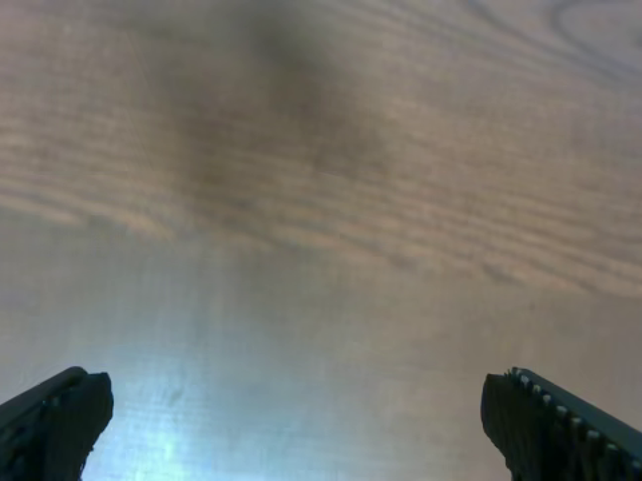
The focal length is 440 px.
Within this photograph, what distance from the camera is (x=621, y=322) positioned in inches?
15.20

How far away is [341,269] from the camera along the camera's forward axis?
1.085ft

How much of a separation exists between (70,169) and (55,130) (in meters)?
0.029

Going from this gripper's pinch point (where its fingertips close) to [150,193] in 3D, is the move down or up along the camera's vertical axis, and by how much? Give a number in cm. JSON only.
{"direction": "up", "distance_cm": 6.7}

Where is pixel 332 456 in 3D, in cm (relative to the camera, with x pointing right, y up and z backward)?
(0.8, -15.7, -31.5)

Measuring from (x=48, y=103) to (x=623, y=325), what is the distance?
49.2 cm

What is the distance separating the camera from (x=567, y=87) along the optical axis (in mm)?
399

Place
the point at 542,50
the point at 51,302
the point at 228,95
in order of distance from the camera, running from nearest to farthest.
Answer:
the point at 51,302 → the point at 228,95 → the point at 542,50

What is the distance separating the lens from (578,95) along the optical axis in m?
0.400

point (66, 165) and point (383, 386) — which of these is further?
point (383, 386)

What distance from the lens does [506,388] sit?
101 mm

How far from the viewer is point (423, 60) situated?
36.6 cm

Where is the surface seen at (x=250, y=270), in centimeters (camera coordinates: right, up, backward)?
(-5.1, -2.2, -31.4)

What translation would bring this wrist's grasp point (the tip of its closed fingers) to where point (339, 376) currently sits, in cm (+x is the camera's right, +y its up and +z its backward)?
(1.8, -6.7, -22.7)

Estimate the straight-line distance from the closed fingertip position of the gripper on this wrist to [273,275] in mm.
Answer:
225

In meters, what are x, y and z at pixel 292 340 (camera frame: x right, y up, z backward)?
(-0.021, -0.073, -0.316)

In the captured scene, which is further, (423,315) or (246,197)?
(423,315)

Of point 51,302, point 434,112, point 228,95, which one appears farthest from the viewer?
point 434,112

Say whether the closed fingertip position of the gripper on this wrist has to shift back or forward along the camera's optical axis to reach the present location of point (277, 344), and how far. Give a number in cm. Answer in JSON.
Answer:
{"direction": "forward", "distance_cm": 21.9}

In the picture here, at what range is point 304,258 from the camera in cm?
32.5

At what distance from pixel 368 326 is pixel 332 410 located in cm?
6.7

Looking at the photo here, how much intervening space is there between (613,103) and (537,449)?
16.78 inches

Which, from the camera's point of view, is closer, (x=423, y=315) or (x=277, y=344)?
(x=277, y=344)

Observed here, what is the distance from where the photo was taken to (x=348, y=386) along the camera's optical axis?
0.323 m

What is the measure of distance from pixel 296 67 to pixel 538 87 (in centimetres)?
21.7

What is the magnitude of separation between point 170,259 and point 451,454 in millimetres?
258

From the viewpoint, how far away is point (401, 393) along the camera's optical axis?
33.2 cm
